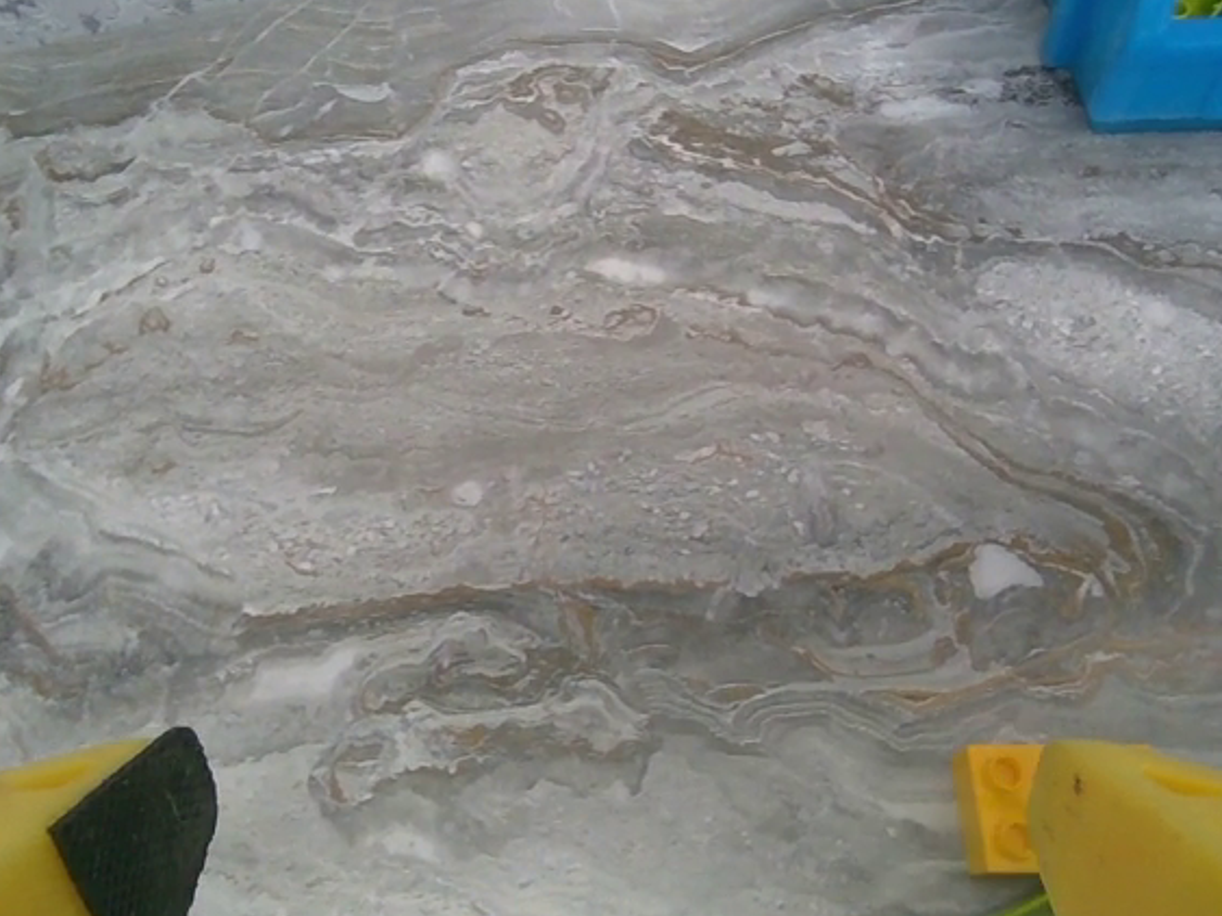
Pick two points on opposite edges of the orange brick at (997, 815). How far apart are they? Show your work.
Physical size ~ 3.2 cm
Endpoints: (997, 745), (997, 873)
Apparent size = 873 - 745 = 128 px
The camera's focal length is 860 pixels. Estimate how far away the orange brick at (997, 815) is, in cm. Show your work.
Distance = focal length * physical size / apparent size = 860 * 3.2 / 128 = 21.5 cm
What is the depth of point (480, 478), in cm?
30.7
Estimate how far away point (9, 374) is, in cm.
35.3
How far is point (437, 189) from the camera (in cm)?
38.1
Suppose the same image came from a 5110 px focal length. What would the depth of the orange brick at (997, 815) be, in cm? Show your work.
Distance = focal length * physical size / apparent size = 5110 * 3.2 / 128 = 127.8 cm
